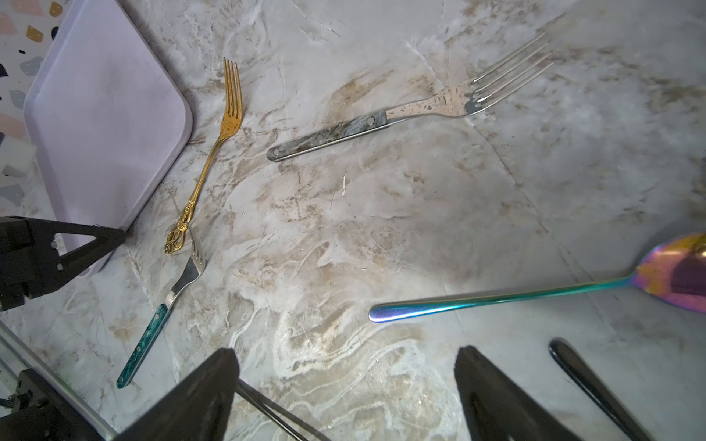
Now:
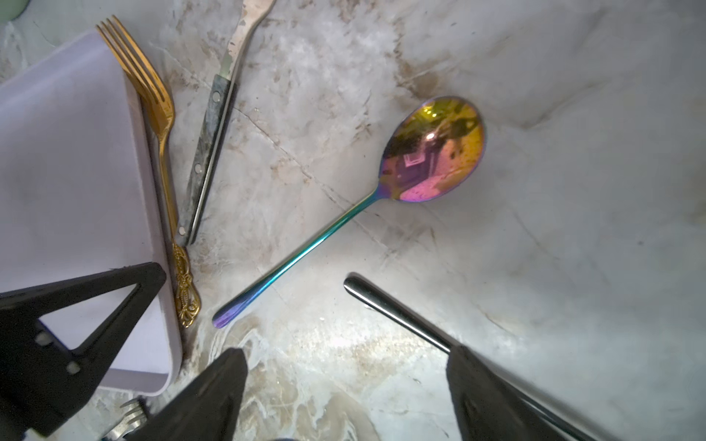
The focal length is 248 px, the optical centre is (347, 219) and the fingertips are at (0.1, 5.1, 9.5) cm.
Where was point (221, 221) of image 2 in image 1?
[419, 227]
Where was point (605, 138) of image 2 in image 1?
out of view
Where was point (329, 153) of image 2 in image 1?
[580, 218]
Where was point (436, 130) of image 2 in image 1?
out of view
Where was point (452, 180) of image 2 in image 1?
out of view
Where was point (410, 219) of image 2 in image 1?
[657, 318]
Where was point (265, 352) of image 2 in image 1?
[416, 367]
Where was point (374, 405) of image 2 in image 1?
out of view
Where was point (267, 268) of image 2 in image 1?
[456, 291]
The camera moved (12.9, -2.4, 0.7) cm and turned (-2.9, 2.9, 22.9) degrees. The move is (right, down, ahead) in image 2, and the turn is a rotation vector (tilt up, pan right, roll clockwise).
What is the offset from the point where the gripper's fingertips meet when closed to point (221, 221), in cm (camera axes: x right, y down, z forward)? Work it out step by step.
Match in image 1: (419, 227)
Lens distortion: small
With the camera's turn undone = (419, 227) rotated by (2.9, -2.9, -22.9) degrees = (401, 189)
Disparity in x = 401 - 221 = 180 px
Pixels from centre = 401 - 347 = 54 px
Depth = (focal length * move right - pixels from centre * move ahead) / disparity = (248 * 12.9 - 54 * 0.7) / 180 = (3199.2 - 37.8) / 180 = 3161.4 / 180 = 17.6 cm
Right of the camera = (x - centre x) * depth / focal length = (221 - 347) * 17.6 / 248 = -8.9 cm
Down from the camera = (y - centre y) * depth / focal length = (221 - 219) * 17.6 / 248 = 0.1 cm
From the fingertips = (right, down, depth) - fingertips = (-8.9, 0.1, 17.6) - (0.1, 5.1, 9.5) = (-9.0, -5.0, 8.1) cm
Between the fingers? no
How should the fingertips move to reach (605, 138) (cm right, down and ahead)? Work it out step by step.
Match in image 1: out of view, so can't triangulate
Estimated depth: about 10.5 cm
Right of the camera: about 11.0 cm
Down from the camera: about -3.2 cm
From the fingertips = (right, down, depth) - fingertips = (11.0, -3.2, 10.5) - (0.1, 5.1, 9.5) = (10.9, -8.3, 1.0) cm
Between the fingers? no
